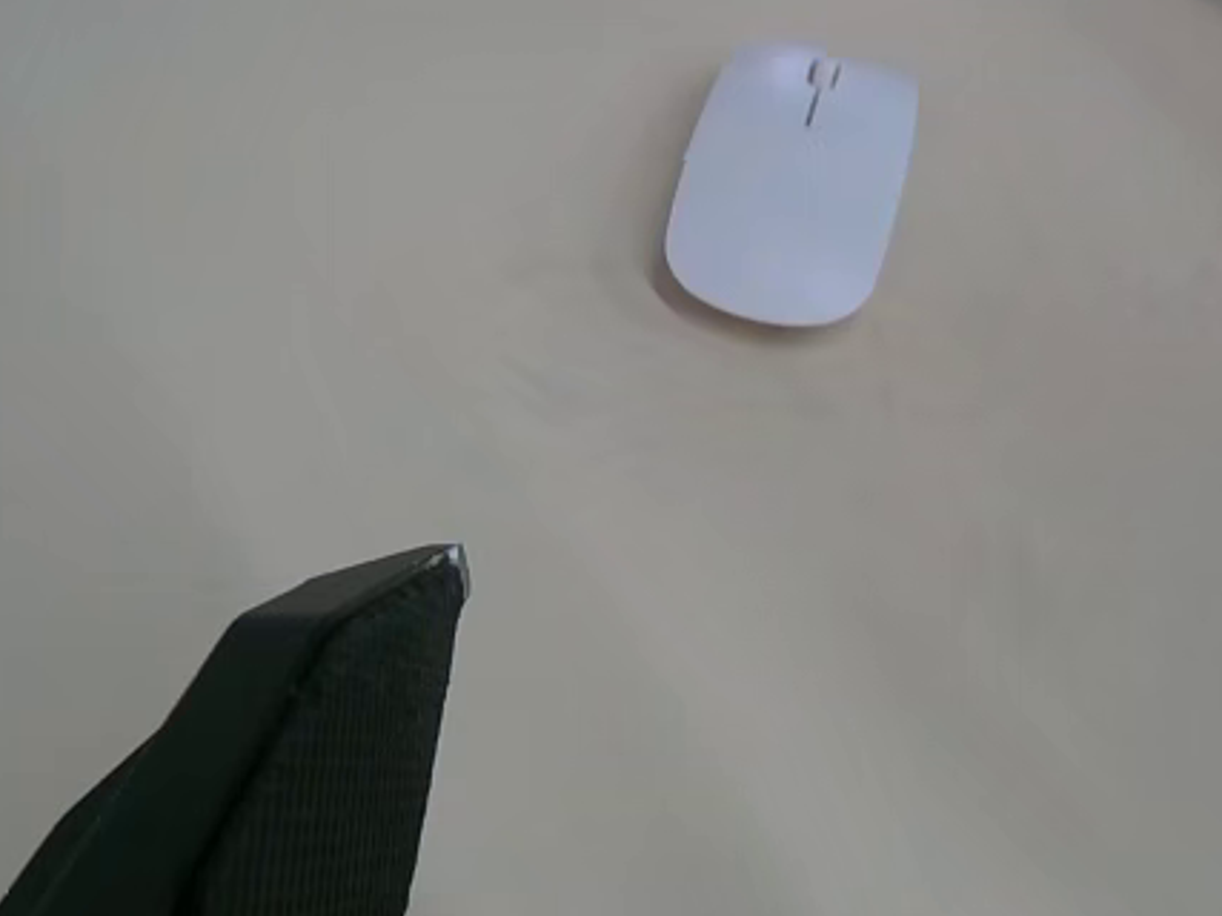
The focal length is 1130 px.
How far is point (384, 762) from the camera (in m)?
0.080
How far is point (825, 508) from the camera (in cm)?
22.6
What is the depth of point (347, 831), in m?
0.074
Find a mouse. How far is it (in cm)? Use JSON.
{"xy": [797, 181], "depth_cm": 28.7}
